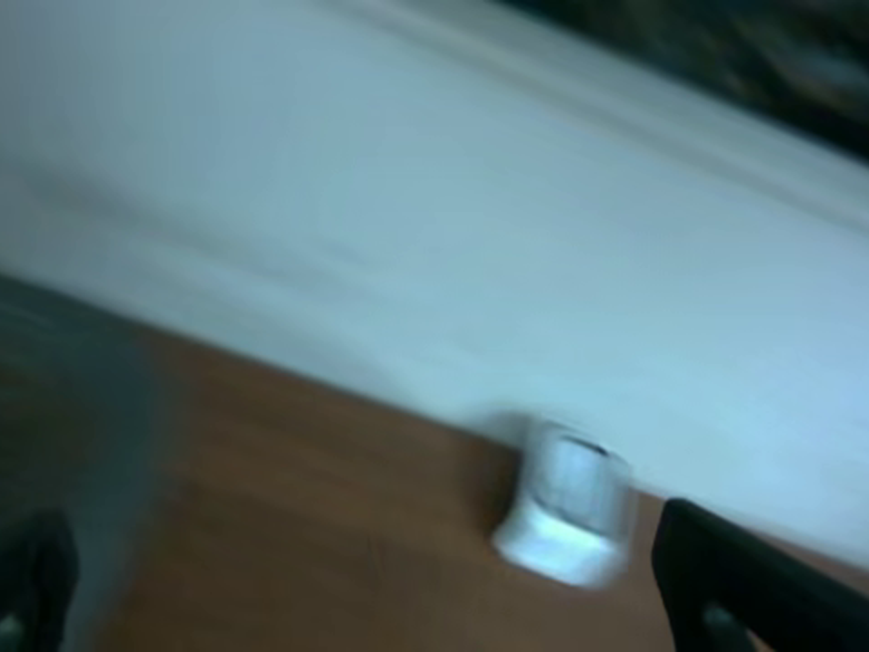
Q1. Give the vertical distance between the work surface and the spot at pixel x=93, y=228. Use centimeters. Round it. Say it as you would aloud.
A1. eight centimetres

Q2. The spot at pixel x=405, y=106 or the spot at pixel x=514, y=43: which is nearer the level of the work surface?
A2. the spot at pixel x=405, y=106

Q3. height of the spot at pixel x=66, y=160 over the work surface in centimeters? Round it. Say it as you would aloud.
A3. fifteen centimetres

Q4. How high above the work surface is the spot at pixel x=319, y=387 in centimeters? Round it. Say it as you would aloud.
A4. zero centimetres

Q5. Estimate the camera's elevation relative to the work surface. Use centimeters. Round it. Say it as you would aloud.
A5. fifty centimetres

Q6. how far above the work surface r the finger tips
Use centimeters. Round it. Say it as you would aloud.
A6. forty-one centimetres

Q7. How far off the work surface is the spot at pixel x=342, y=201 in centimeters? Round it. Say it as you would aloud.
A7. twenty-two centimetres

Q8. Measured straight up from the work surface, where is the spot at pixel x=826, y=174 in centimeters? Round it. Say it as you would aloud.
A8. thirty-nine centimetres

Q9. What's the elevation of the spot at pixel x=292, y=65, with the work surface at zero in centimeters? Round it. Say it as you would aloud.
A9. thirty-one centimetres

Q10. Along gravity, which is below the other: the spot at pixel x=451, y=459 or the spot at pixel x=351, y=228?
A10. the spot at pixel x=451, y=459

